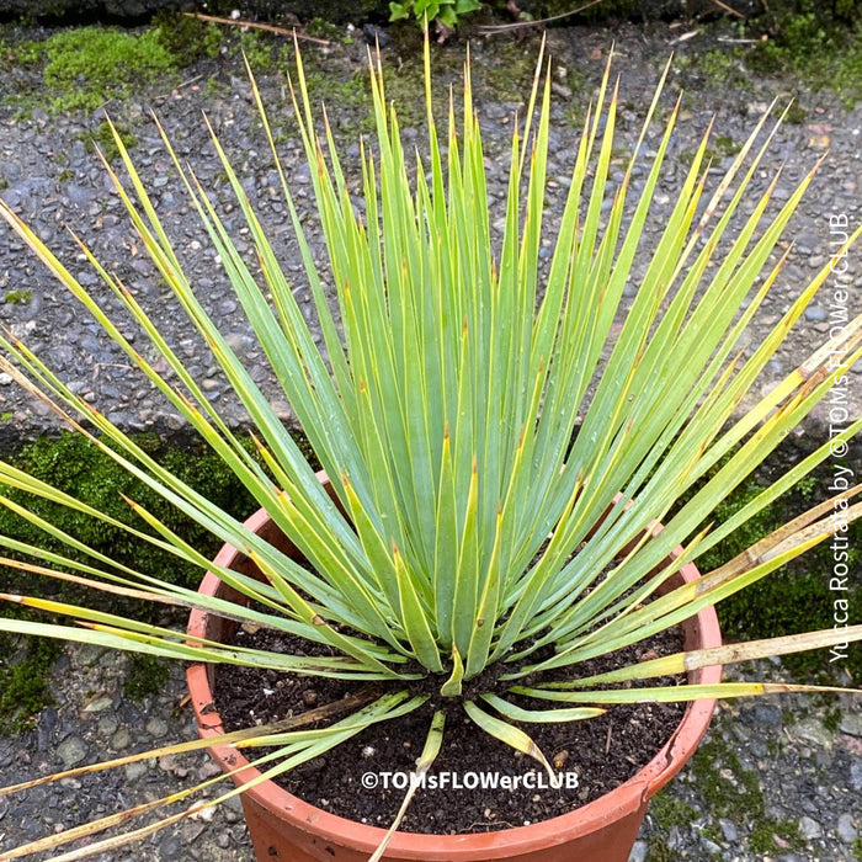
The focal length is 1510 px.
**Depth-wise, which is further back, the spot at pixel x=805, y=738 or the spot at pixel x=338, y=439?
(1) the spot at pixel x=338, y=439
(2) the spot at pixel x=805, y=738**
2

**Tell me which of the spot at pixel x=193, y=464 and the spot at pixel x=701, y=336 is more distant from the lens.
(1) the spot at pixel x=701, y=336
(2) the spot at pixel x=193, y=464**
2

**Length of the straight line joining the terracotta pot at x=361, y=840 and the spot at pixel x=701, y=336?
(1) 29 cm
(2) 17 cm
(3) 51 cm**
1

